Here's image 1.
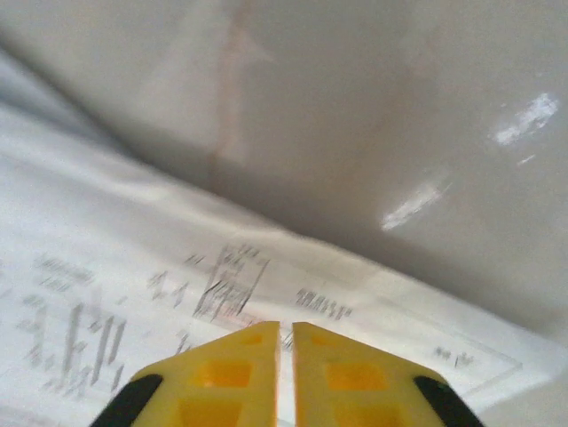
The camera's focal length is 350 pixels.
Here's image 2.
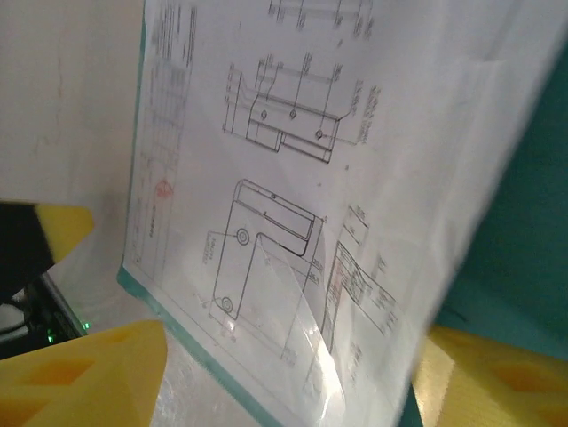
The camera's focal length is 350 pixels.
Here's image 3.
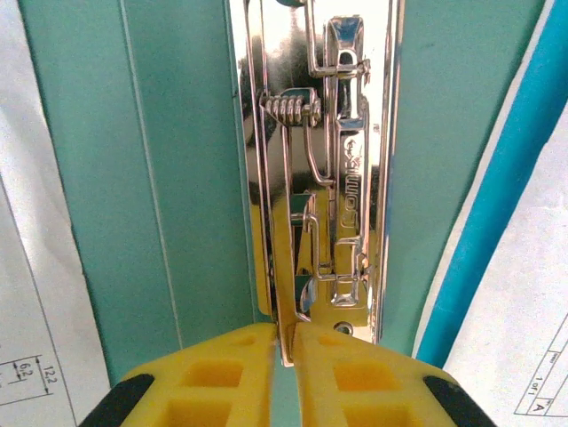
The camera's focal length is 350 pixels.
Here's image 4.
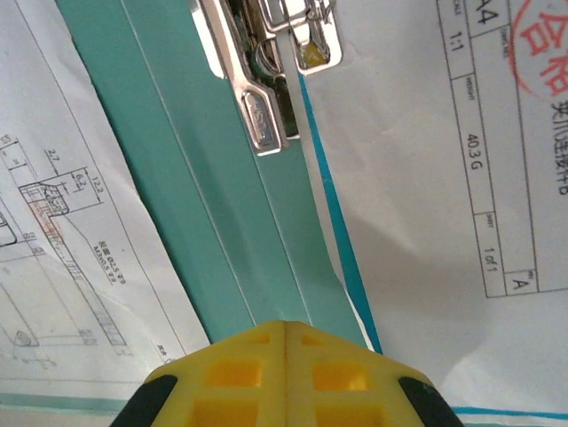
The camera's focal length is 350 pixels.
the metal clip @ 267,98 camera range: 84 mm
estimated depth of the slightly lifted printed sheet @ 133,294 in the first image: 115 mm
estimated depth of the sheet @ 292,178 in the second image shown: 148 mm
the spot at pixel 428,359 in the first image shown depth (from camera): 112 mm
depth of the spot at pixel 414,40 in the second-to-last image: 74 mm
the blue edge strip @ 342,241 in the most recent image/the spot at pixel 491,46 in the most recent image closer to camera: the spot at pixel 491,46 in the most recent image
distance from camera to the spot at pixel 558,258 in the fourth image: 84 mm
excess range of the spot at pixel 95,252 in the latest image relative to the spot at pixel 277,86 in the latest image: 42 mm
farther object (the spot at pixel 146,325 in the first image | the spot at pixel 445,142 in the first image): the spot at pixel 146,325 in the first image
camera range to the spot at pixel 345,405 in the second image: 144 mm
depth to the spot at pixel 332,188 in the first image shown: 90 mm
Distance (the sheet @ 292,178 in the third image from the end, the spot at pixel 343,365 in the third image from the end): 80 mm
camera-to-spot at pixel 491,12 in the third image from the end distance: 96 mm
